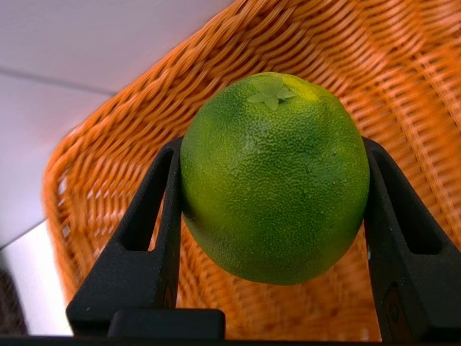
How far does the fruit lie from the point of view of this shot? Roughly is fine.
9 centimeters from the camera.
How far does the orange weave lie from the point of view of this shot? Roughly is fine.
17 centimeters from the camera.
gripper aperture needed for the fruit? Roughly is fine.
Around 6 centimeters, I'd say.
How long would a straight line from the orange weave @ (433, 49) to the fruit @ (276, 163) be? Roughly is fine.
Around 14 centimeters.
